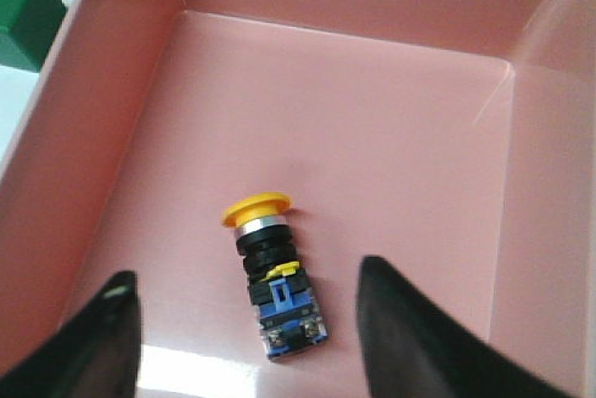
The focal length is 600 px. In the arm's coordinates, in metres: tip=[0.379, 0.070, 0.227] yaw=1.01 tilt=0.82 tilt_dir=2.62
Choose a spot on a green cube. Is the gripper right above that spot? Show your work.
Green cube: pixel (5, 9)
Spot straight below the gripper: (276, 394)
Error right in the image ≈ -0.153 m
Error up in the image ≈ 0.212 m
Image right, in the arm's axes = (cos(yaw), sin(yaw)) = (cos(1.01), sin(1.01)) = (0.532, 0.847)
Image up, in the arm's axes = (-sin(yaw), cos(yaw)) = (-0.847, 0.532)
Move = error right · image right + error up · image up = -0.153 · (0.532, 0.847) + 0.212 · (-0.847, 0.532) = (-0.261, -0.017) m
New position = tip + move = (0.379, 0.070) + (-0.261, -0.017) = (0.118, 0.053) m
Distance to move = √((-0.261)² + (-0.017)²) = 0.262 m
Lined up (within 0.02 m)? 0.262 ≥ 0.02, so no
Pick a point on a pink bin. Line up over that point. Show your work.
Pink bin: pixel (386, 66)
Spot straight below the gripper: (276, 394)
Error right in the image ≈ 0.074 m
Error up in the image ≈ 0.186 m
Image right, in the arm's axes = (cos(yaw), sin(yaw)) = (cos(1.01), sin(1.01)) = (0.532, 0.847)
Image up, in the arm's axes = (-sin(yaw), cos(yaw)) = (-0.847, 0.532)
Move = error right · image right + error up · image up = 0.074 · (0.532, 0.847) + 0.186 · (-0.847, 0.532) = (-0.118, 0.162) m
New position = tip + move = (0.379, 0.070) + (-0.118, 0.162) = (0.261, 0.232) m
Distance to move = √((-0.118)² + 0.162²) = 0.200 m
Lined up to begin with (within 0.02 m)? 0.200 ≥ 0.02, so no
